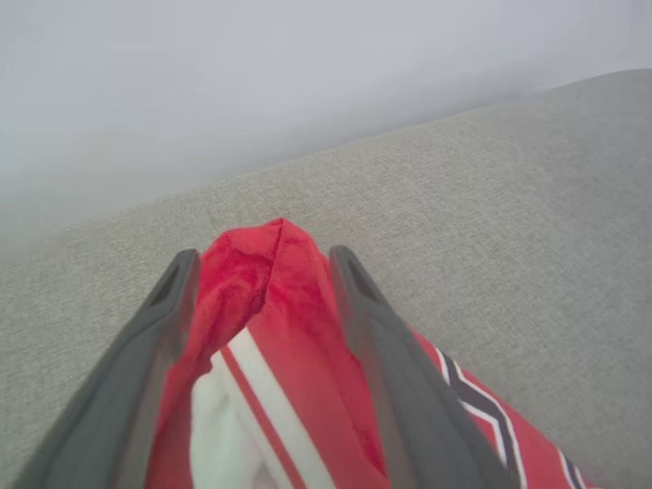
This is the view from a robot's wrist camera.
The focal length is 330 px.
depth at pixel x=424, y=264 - 21.0 cm
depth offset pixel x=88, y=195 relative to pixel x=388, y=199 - 9.0 cm
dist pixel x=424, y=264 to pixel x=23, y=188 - 37.1 cm
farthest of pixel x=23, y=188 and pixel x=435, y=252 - pixel x=23, y=188
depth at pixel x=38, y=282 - 17.1 cm
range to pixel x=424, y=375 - 7.0 cm
